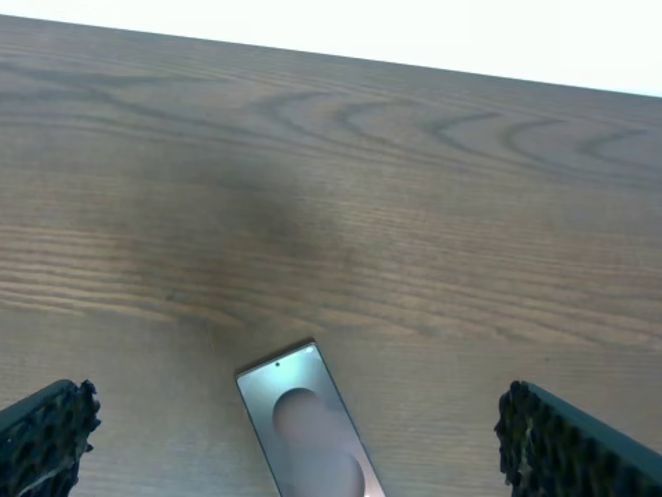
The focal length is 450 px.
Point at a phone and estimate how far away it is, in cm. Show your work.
Position in the image: (308, 435)
Edge pixels: (264, 453), (348, 416)
Span in pixels = sqrt((348 - 264)**2 + (453 - 416)**2) = 92 px
Real span ~ 7.4 cm
Depth = focal length * real span / span in pixels = 450 * 7.4 / 92 = 36.2 cm
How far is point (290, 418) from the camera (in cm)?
36.5
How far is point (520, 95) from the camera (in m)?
0.58
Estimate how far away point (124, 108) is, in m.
0.49
